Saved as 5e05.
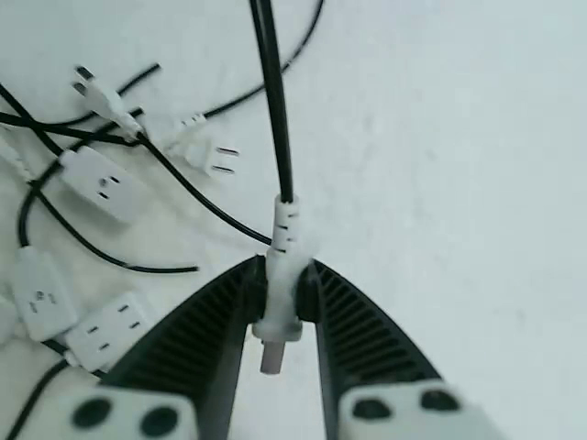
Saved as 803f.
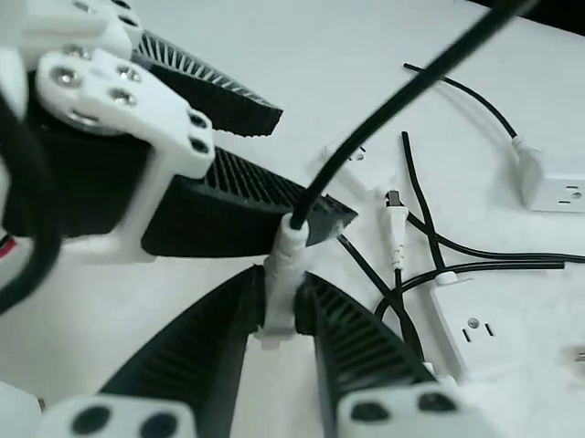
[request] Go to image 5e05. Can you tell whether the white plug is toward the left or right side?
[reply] left
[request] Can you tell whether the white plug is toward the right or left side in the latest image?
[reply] right
